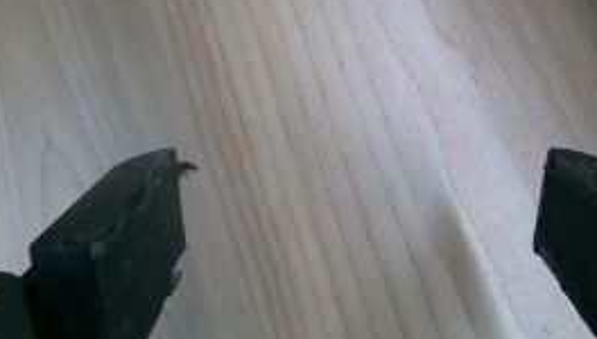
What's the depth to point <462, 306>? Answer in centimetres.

13.4

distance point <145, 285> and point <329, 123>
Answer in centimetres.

8.1

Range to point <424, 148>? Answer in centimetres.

14.3

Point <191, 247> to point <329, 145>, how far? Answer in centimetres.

5.0

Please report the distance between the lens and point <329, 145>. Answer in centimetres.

14.6

